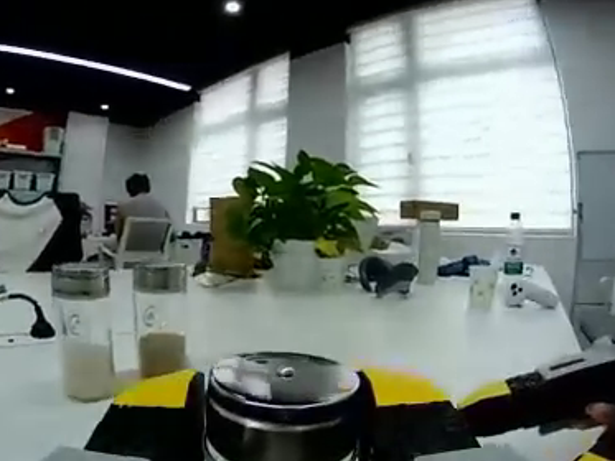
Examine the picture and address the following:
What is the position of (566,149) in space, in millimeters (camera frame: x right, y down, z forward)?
(1639, -491, 1685)

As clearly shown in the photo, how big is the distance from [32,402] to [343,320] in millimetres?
507

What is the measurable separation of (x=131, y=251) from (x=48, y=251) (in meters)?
1.659

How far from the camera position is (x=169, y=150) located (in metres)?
4.582

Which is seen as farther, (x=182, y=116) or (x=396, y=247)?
(x=182, y=116)

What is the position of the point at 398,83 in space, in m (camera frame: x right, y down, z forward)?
(0.717, -1.132, 2.449)

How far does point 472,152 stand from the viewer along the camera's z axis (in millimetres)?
2115

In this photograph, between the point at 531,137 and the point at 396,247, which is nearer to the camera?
the point at 396,247

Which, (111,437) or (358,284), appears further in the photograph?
(358,284)

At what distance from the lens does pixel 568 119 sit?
5.376 ft

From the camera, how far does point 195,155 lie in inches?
163.42

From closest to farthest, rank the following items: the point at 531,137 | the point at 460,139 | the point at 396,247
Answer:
the point at 396,247
the point at 531,137
the point at 460,139

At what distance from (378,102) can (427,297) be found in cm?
211.0

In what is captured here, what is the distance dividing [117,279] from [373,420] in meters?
0.948

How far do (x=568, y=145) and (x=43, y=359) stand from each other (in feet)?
8.137

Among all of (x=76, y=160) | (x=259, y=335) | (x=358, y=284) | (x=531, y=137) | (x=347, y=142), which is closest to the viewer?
(x=259, y=335)

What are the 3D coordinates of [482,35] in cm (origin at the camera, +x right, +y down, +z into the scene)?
(129.9, -139.5, 199.3)

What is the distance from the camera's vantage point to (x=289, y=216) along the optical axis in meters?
0.882

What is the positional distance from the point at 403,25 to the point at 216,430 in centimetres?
298.9

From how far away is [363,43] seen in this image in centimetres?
262.7

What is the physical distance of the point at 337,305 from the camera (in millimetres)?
729

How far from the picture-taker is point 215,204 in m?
1.107

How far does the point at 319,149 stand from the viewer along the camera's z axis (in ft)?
9.480
